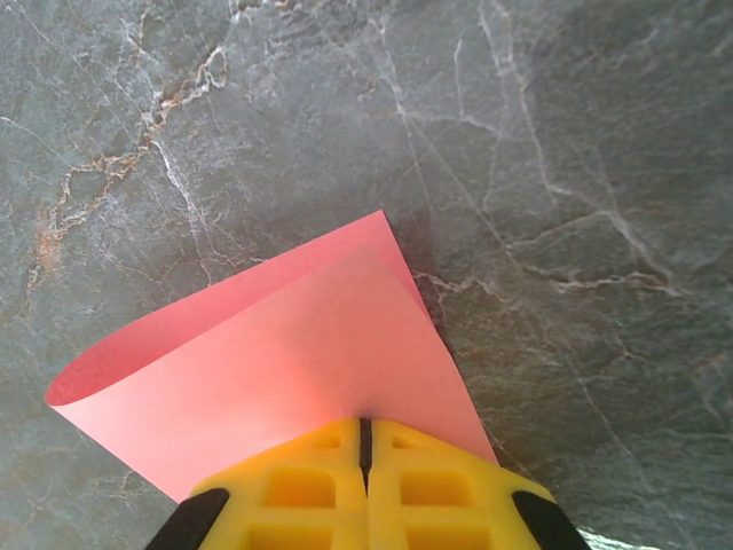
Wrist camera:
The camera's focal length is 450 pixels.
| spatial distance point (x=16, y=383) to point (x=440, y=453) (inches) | 7 |
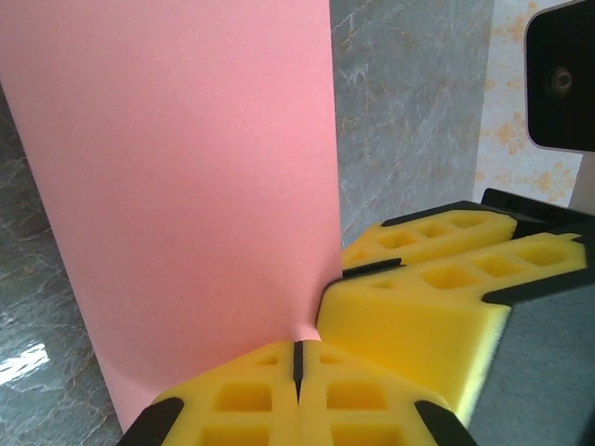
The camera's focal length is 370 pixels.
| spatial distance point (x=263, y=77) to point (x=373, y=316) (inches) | 2 |
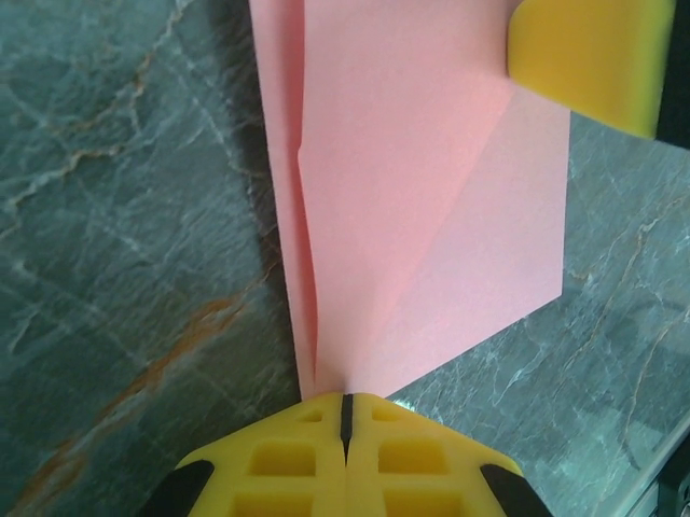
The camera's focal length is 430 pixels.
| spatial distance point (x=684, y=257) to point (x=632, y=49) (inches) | 6 |
